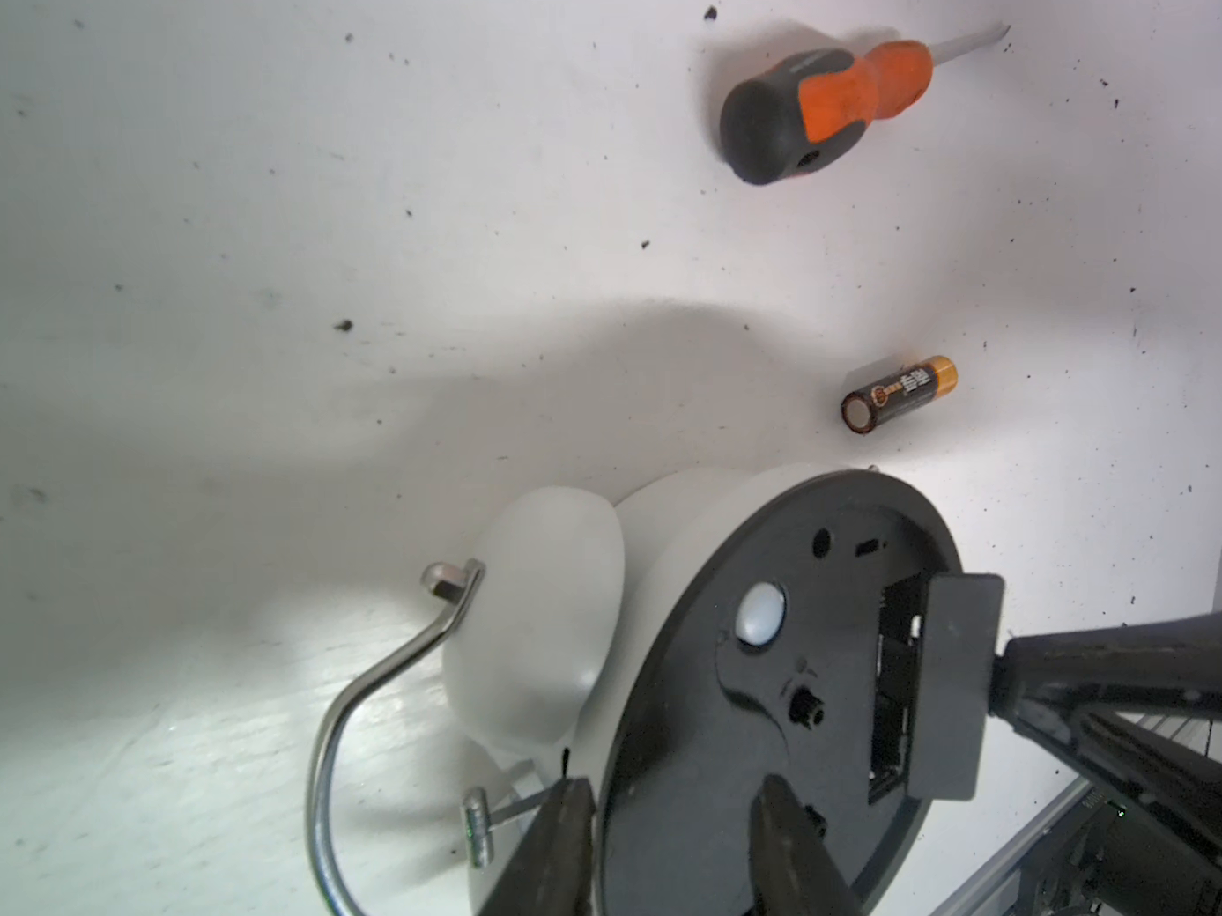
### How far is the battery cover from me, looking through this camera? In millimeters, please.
140

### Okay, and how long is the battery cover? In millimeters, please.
54

